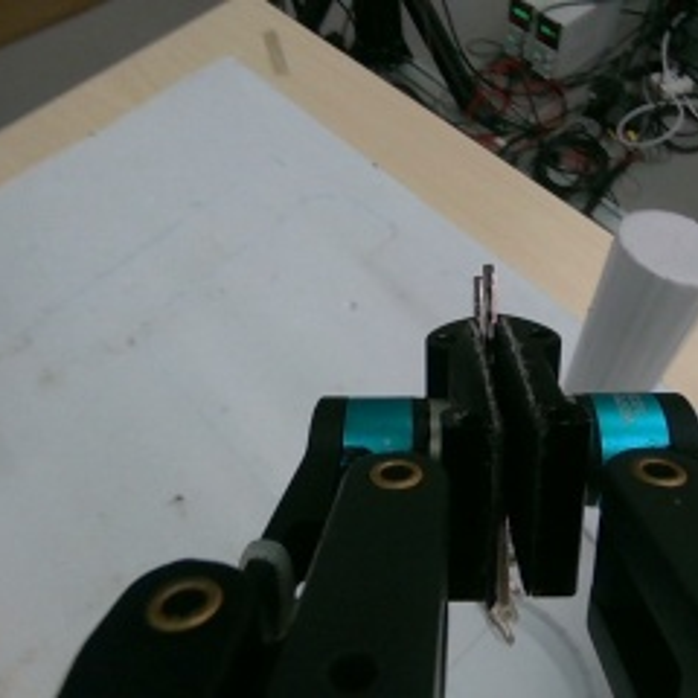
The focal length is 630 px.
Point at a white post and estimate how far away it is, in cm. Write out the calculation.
Pixel: (650, 298)
Edges: (596, 292), (694, 328)
Size in the image = sqrt((694 - 596)**2 + (328 - 292)**2) = 104 px
True size ~ 1.9 cm
Distance = focal length * true size / size in the image = 630 * 1.9 / 104 = 11.5 cm
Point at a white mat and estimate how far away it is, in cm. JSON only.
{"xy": [97, 335], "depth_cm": 41.4}
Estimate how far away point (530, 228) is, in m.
0.44
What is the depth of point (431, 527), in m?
0.06
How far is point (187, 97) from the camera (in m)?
0.52
